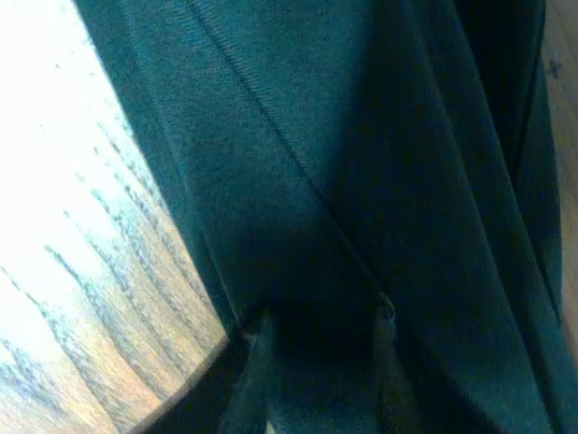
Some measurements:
Prompt: Tell me how to nudge the arm so it's aiming right at the dark fabric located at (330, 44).
Response: 0.1 cm to the right / 5.0 cm up

Prompt: Tell me how much farther the gripper must advance to line up with the dark fabric.
Response: 4.5 cm

